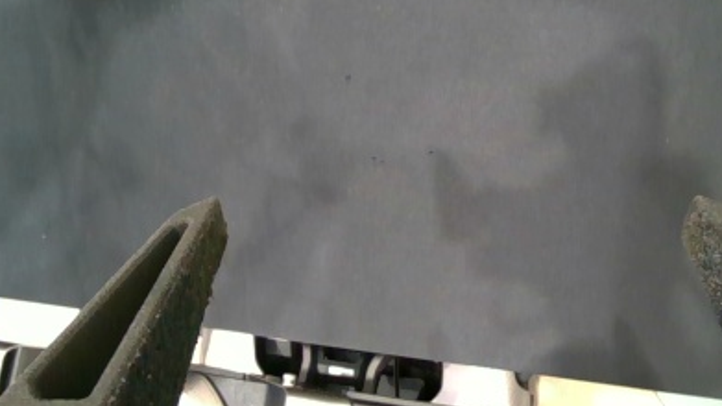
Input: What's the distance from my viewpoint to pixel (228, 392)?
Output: 470 millimeters
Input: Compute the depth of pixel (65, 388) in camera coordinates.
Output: 83 millimeters
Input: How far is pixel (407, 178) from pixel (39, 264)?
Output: 271 millimeters
